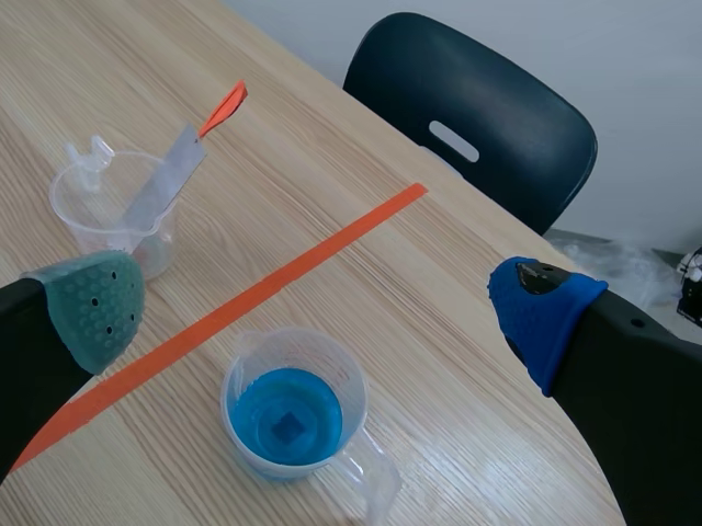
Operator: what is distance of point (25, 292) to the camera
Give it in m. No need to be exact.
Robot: It's 0.08m away.
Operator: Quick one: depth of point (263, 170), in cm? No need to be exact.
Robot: That's 52cm.
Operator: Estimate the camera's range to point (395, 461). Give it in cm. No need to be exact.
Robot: Approximately 35cm.
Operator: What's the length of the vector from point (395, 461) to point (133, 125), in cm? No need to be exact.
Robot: Close to 48cm.
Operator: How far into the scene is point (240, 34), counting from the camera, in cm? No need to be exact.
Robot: 70cm, roughly.
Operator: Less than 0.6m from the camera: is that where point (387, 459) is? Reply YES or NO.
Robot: YES
